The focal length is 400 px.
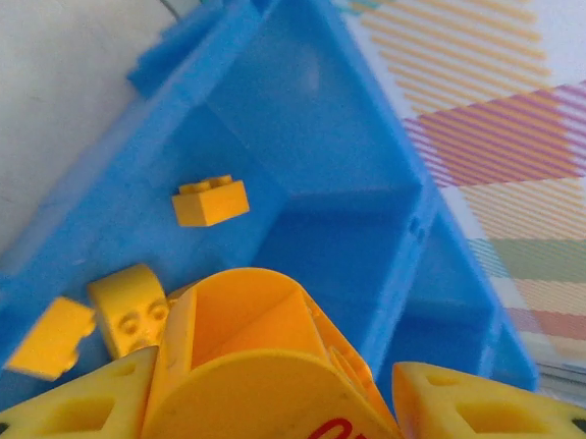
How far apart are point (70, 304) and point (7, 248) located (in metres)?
0.046

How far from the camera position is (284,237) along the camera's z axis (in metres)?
0.278

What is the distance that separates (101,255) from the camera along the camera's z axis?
0.210 metres

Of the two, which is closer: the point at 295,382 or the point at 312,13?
the point at 295,382

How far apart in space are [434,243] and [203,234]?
0.157 metres

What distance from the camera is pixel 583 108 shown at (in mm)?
244

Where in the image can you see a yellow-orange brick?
(250, 338)

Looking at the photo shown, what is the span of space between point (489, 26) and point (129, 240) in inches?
9.11

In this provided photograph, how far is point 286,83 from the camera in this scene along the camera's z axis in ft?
0.697

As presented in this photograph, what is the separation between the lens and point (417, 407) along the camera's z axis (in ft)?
0.249

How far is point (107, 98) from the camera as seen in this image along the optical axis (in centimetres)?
21.5

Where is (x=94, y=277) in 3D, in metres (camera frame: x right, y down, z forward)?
(-0.105, 0.031, 0.208)

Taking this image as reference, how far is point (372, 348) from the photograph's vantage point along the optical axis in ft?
0.651

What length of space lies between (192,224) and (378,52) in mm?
163

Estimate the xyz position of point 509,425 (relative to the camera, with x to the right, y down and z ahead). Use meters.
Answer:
(0.038, 0.036, 0.069)

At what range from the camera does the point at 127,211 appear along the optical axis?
220mm

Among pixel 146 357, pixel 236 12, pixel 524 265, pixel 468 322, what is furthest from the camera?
pixel 524 265

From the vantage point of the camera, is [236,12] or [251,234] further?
[251,234]
